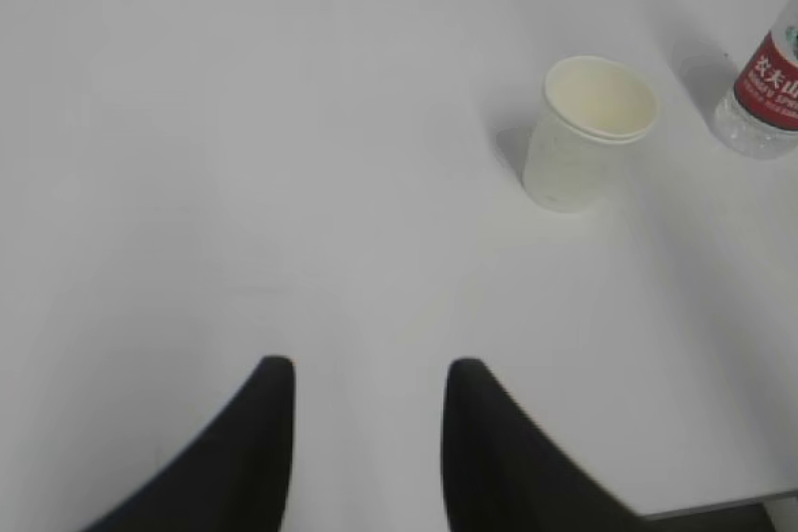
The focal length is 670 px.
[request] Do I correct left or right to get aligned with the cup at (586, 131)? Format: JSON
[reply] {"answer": "right"}
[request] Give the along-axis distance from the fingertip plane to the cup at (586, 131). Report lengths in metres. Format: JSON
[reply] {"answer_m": 0.276}
